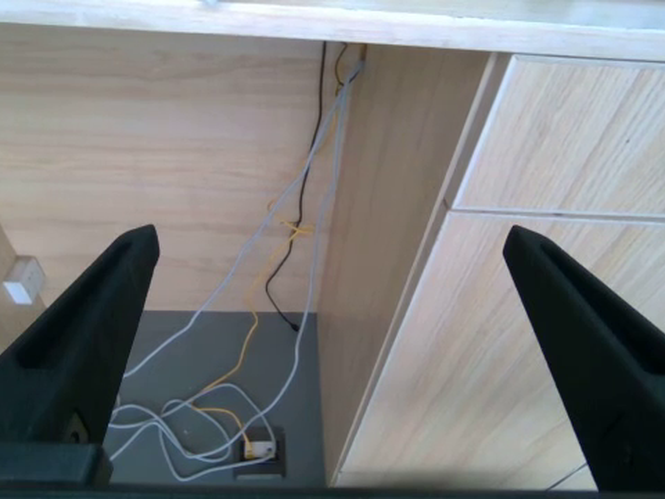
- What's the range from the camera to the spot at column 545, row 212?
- 394 millimeters, roughly.
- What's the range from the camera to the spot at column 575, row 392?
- 105 millimeters, roughly.
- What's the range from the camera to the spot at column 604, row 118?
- 335 millimeters, roughly.
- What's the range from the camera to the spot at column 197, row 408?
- 1089 millimeters, roughly.
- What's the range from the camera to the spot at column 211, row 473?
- 1013 millimeters, roughly.
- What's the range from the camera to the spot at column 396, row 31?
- 278 millimeters, roughly.
